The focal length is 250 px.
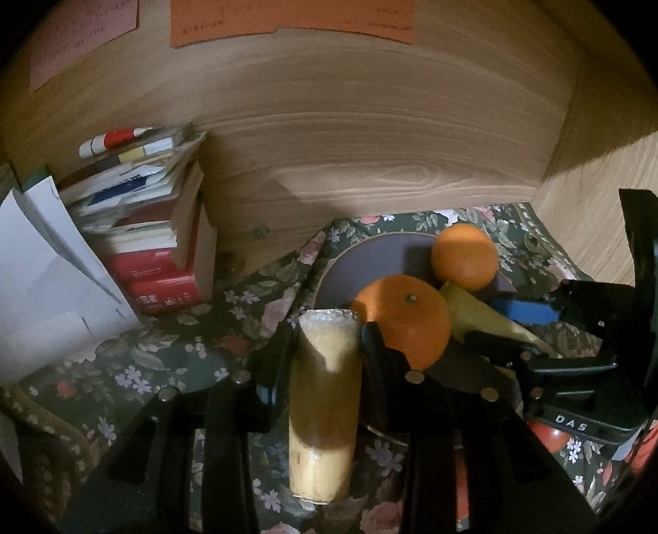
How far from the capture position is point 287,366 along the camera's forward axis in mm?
87

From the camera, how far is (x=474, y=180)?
288mm

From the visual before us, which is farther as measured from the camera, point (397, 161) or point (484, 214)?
point (484, 214)

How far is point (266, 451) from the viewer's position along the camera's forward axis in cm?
12.3

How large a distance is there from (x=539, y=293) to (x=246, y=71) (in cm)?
36.6

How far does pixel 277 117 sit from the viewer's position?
0.189 m

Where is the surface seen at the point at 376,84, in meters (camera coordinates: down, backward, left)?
(-0.163, -0.182, -0.043)

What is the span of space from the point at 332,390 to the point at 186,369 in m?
0.108

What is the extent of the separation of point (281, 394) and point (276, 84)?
21.5cm

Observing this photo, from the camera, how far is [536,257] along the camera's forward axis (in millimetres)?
265

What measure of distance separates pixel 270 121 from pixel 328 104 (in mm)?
53

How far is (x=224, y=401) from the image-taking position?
0.063 meters

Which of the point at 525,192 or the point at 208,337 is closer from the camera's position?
the point at 208,337

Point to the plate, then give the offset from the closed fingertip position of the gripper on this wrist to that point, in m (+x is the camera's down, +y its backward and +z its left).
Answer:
(370, 255), offset (-0.044, -0.091, -0.037)

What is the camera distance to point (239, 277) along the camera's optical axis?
0.222 m

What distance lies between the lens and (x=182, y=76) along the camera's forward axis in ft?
0.443

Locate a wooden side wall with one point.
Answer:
(608,205)

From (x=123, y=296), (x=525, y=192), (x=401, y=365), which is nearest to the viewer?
(x=401, y=365)

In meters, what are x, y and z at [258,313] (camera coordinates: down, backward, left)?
(0.038, -0.191, 0.055)
